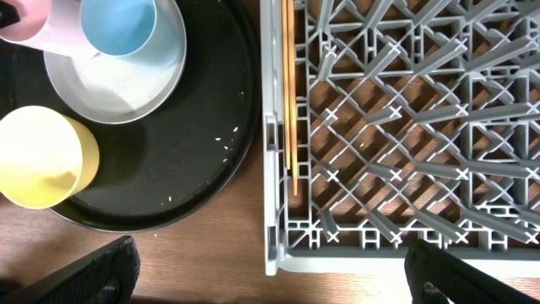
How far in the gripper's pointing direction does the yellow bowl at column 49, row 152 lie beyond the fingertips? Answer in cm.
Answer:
approx. 25.8 centimetres
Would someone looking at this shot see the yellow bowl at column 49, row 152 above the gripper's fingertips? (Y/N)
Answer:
Y
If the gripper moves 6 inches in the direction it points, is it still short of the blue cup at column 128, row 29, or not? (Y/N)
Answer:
Y
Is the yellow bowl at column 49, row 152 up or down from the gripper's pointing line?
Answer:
down
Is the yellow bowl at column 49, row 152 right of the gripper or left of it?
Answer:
left
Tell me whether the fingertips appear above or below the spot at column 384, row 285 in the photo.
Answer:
above
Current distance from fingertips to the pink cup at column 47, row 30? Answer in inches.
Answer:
approx. 12.7 inches
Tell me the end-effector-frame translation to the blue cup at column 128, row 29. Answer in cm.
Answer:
14.7 centimetres to the left / 6.9 centimetres up / 23.9 centimetres forward
